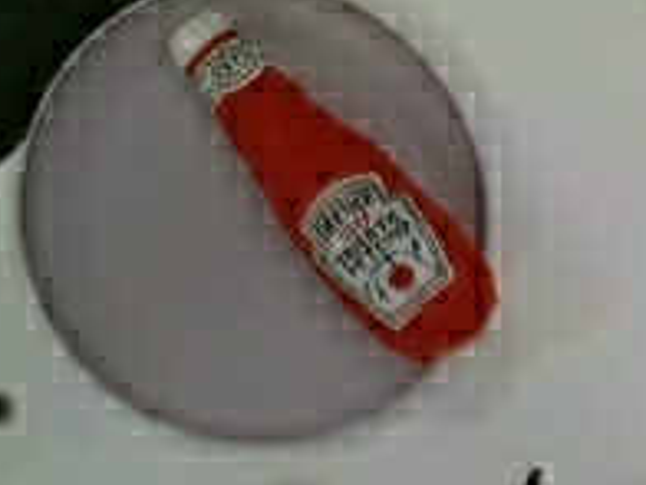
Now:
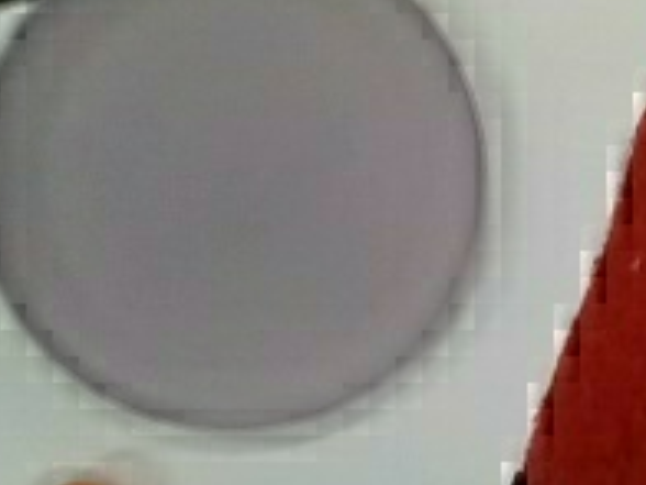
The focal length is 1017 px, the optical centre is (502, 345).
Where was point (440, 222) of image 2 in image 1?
[376, 382]
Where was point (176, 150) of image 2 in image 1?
[136, 423]
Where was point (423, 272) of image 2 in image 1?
[381, 428]
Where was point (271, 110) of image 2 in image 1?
[199, 356]
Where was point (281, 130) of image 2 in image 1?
[214, 368]
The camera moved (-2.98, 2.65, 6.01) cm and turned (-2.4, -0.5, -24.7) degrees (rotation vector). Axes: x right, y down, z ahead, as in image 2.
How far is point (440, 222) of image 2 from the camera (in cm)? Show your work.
Same point in image 1: (376, 382)
Lens distortion: small
Without the rotation = (376, 382) rotated by (2.4, 0.5, 24.7) degrees = (390, 287)
Disparity in y = 287 - 222 = 65 px
Pixels from centre = 287 - 345 = -58 px
Depth = (focal length · move down - pixels from centre · move ahead) / disparity = (1017 · 2.65 - (-58) · 6.01) / 65 = (2695.05 - (-348.58)) / 65 = 3043.63 / 65 = 46.8 cm
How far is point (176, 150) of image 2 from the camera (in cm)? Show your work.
Same point in image 1: (136, 423)
Lens distortion: small
Without the rotation = (136, 423) rotated by (2.4, 0.5, 24.7) degrees = (155, 224)
Disparity in y = 224 - 150 = 74 px
Pixels from centre = 224 - 345 = -121 px
Depth = (focal length · move down - pixels from centre · move ahead) / disparity = (1017 · 2.65 - (-121) · 6.01) / 74 = (2695.05 - (-727.21)) / 74 = 3422.26 / 74 = 46.2 cm
